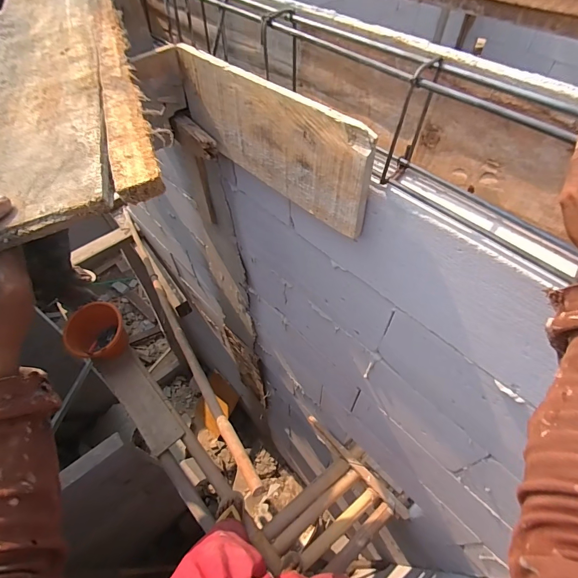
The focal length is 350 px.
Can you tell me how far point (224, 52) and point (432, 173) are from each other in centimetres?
50.1

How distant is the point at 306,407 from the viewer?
147.6 centimetres

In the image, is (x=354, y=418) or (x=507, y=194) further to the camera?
(x=354, y=418)

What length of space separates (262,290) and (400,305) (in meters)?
0.549

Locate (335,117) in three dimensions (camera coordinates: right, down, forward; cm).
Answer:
(6.0, -22.7, 49.8)

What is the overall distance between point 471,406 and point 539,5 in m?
1.019

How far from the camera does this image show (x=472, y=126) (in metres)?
0.477

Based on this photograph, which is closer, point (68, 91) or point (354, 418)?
point (68, 91)

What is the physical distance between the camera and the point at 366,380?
2.945 feet

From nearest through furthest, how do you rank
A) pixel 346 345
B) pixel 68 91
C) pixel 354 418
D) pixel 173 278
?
pixel 68 91, pixel 346 345, pixel 354 418, pixel 173 278

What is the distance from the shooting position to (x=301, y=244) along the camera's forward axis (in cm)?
79.2

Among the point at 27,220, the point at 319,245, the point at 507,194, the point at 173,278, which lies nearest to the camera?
the point at 27,220

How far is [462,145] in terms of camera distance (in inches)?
19.67

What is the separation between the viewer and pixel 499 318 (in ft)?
1.635

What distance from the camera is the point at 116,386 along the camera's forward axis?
1417mm

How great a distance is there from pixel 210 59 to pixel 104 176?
49.5 centimetres

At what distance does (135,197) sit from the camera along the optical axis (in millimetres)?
277

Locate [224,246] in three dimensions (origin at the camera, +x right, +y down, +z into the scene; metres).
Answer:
(-0.214, -0.131, 1.146)

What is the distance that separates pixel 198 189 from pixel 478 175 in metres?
0.761

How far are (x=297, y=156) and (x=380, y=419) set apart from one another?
0.755 metres

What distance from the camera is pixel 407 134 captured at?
54.8cm

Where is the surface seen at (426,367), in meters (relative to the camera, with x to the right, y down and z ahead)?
(0.266, 0.156, 0.685)

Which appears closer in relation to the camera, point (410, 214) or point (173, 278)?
point (410, 214)
